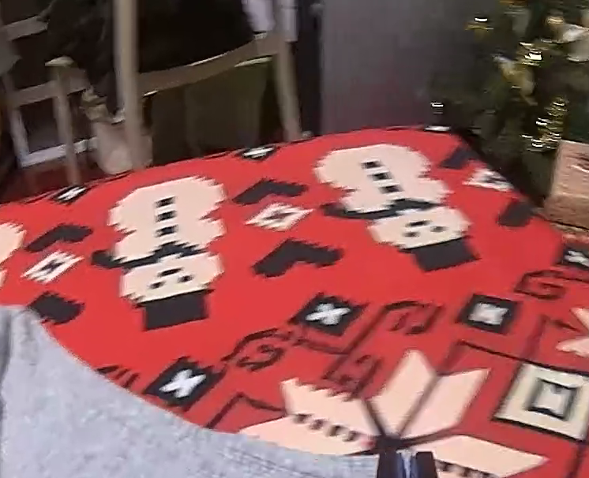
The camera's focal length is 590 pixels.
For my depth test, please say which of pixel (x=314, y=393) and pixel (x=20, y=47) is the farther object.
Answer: pixel (x=20, y=47)
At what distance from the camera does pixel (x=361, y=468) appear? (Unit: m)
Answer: 0.177
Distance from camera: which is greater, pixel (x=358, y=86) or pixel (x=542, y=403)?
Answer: pixel (x=358, y=86)
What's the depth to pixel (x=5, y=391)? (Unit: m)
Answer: 0.209
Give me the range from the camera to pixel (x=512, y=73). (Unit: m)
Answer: 1.215
